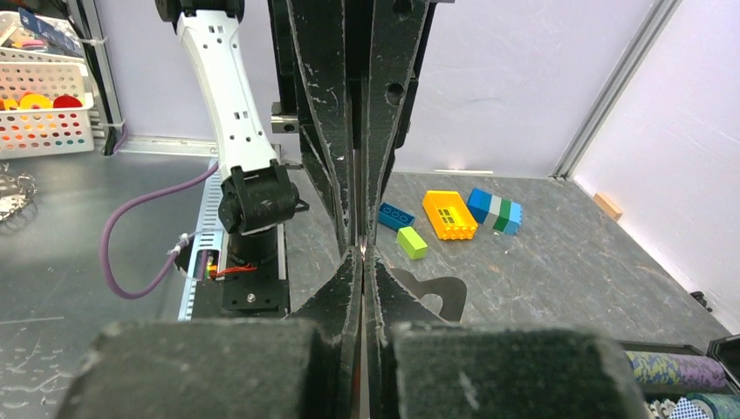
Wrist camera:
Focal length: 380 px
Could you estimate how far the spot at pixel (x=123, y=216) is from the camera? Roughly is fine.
approximately 55 centimetres

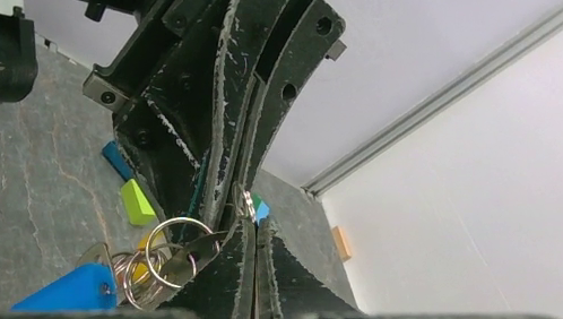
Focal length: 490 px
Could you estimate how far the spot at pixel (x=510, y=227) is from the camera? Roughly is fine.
approximately 82 centimetres

